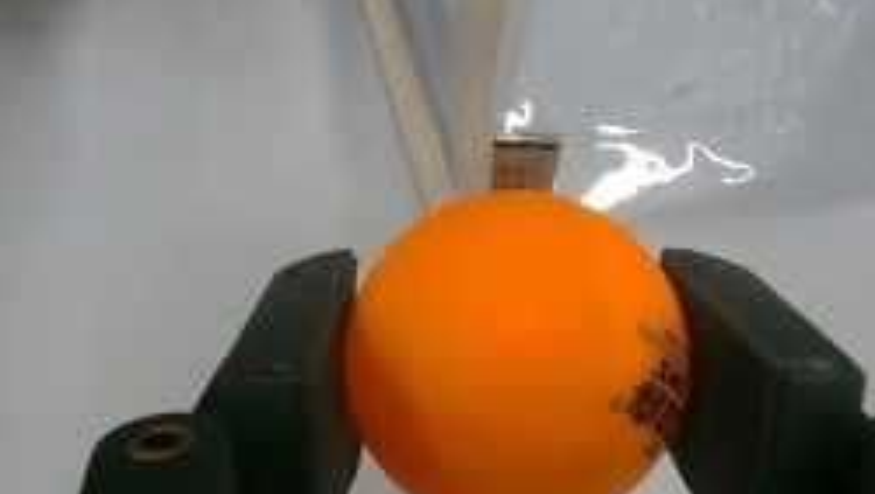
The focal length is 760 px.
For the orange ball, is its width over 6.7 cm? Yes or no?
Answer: No
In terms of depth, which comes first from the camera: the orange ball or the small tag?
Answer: orange ball
